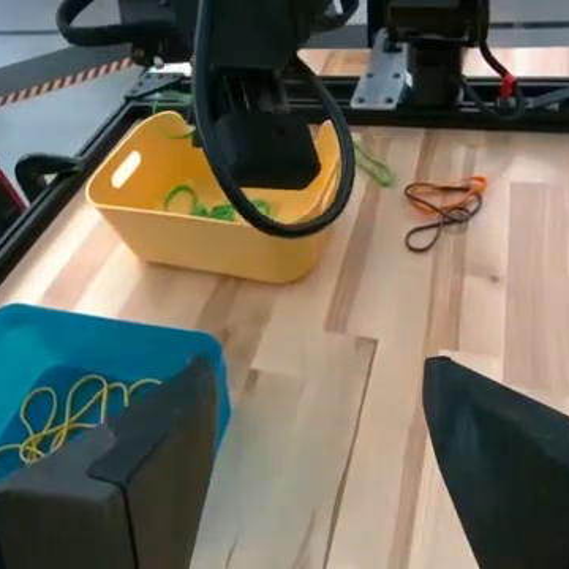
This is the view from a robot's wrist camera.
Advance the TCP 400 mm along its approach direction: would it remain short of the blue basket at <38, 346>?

No

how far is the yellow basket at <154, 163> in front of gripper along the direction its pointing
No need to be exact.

About 418 mm

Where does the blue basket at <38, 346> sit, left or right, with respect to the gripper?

Left

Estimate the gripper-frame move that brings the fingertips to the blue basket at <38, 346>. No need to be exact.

Left: 194 mm, down: 120 mm, forward: 257 mm

